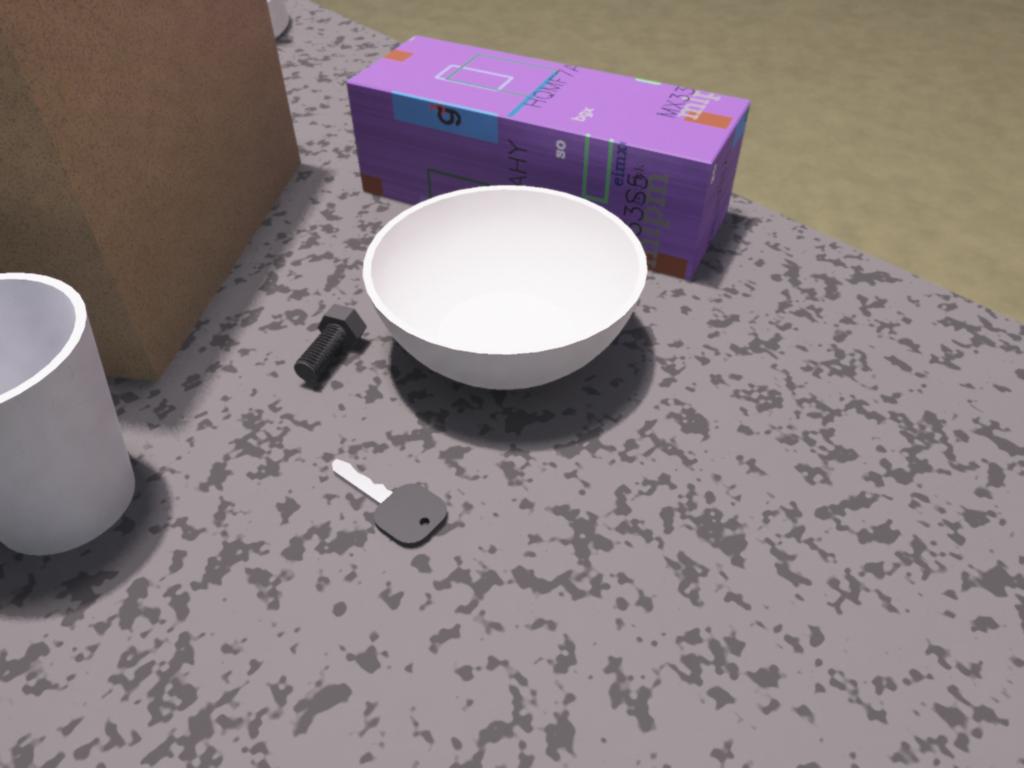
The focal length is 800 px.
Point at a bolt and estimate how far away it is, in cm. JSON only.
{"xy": [331, 341], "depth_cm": 36.3}
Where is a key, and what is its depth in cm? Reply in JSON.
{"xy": [399, 508], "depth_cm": 30.7}
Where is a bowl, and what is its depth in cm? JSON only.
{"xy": [505, 283], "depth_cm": 40.1}
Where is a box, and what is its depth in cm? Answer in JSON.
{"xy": [551, 140], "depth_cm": 39.7}
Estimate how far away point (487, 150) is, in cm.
41.9
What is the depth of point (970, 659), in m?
0.265
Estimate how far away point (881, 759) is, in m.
0.243
